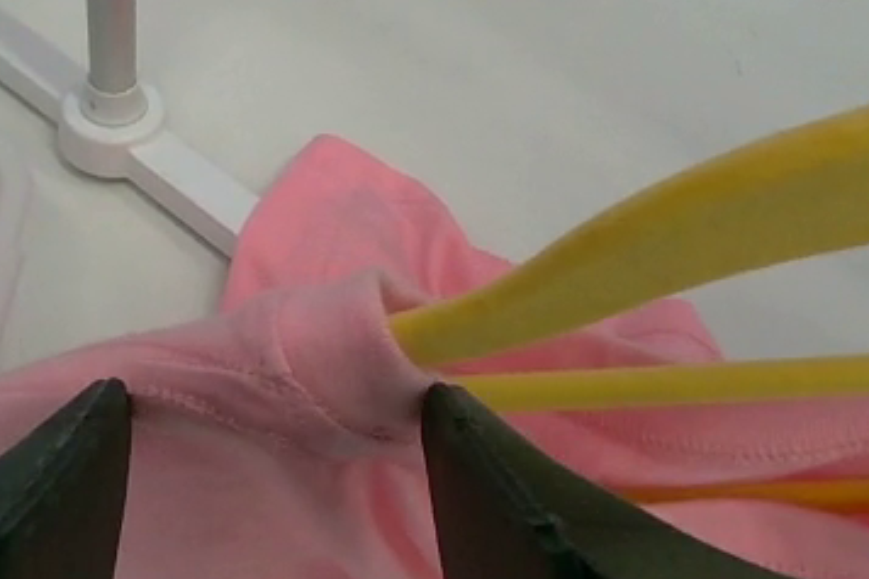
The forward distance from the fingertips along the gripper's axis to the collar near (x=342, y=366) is one centimetre.
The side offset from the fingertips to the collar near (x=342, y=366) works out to one centimetre to the right.
